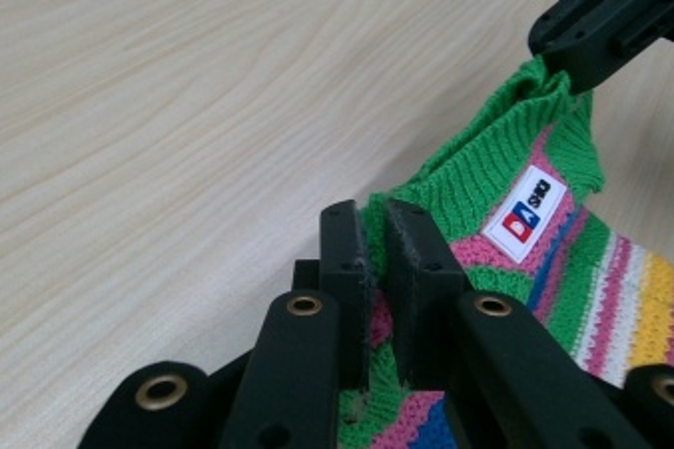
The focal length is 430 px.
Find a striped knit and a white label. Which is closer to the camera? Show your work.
Striped knit: at (627, 312), depth ≈ 18.8 cm
White label: at (517, 226), depth ≈ 11.5 cm
Depths: 11.5 < 18.8
Answer: white label
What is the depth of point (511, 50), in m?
0.307
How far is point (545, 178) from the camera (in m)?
0.139
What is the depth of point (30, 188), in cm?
19.3
